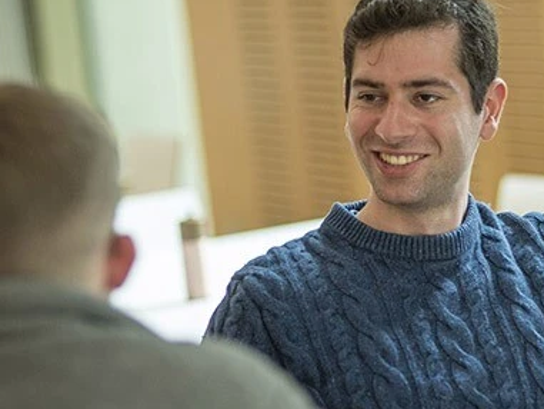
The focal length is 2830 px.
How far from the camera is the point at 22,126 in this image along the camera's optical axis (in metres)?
2.40

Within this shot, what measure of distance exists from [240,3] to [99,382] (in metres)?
9.39

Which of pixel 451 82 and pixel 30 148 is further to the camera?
pixel 451 82

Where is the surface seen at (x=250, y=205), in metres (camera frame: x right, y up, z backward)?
(-0.09, 0.00, -12.00)

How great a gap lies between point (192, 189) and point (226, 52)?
137cm

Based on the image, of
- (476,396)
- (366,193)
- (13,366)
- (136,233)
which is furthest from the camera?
(366,193)

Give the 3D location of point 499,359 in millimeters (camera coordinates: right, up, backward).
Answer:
(327, -223, -4074)

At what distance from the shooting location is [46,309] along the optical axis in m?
2.27

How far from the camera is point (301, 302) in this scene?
4.08 m

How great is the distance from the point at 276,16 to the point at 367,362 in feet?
23.6

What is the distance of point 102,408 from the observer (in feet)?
7.09

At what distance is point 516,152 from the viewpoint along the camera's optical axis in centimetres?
915

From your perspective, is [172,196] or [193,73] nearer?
[172,196]

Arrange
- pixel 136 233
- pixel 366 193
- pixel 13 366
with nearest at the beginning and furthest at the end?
pixel 13 366
pixel 136 233
pixel 366 193

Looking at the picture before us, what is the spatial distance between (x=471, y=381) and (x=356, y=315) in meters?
0.19

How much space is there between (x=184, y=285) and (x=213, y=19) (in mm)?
5230

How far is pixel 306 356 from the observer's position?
158 inches

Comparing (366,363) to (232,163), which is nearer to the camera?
(366,363)

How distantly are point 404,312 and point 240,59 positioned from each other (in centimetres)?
755

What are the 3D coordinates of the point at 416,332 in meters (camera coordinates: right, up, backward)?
(0.21, -0.18, -4.08)

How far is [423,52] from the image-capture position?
4.26 m

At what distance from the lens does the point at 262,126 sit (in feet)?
38.0

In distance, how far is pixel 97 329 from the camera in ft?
7.44
